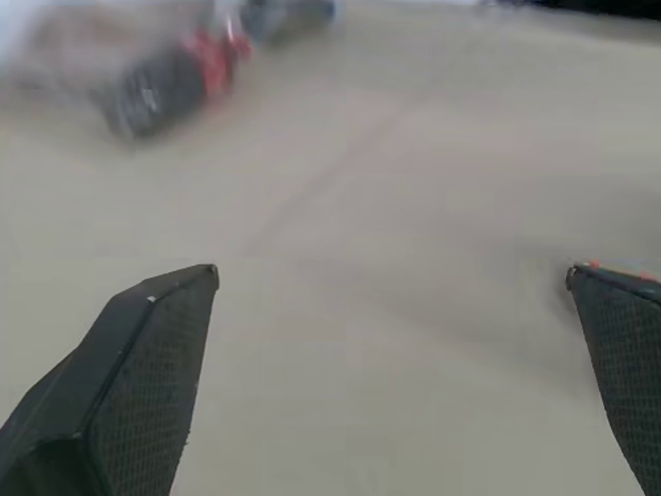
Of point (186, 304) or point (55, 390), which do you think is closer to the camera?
point (55, 390)

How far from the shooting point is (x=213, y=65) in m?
0.44

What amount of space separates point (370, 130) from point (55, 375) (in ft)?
1.20

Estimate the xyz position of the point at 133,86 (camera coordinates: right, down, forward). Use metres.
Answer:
(-0.151, -0.125, 0.404)

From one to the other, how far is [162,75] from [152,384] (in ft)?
1.28

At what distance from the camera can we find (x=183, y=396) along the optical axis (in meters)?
0.08

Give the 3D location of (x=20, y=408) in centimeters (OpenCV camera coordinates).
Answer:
(-3.6, 1.9, 6.2)

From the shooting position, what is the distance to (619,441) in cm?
8.4

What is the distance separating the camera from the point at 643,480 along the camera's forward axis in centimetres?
7.7

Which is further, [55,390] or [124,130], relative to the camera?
[124,130]

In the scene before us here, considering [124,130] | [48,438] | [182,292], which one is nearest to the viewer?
[48,438]

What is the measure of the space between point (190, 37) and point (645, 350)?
0.45 metres

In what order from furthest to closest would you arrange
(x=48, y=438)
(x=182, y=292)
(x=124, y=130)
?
(x=124, y=130) > (x=182, y=292) > (x=48, y=438)

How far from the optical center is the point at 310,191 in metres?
0.34

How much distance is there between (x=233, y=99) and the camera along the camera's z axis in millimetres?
478

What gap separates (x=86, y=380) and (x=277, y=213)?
0.27 meters

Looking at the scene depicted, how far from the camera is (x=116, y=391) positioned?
0.204ft

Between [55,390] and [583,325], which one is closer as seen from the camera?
[55,390]

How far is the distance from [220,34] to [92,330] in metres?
0.46

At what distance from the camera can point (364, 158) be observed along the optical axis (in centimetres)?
37.4

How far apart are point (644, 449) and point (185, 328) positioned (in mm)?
73

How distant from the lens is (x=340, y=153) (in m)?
0.38

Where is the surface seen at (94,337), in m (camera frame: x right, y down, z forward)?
(-0.031, 0.012, 0.069)
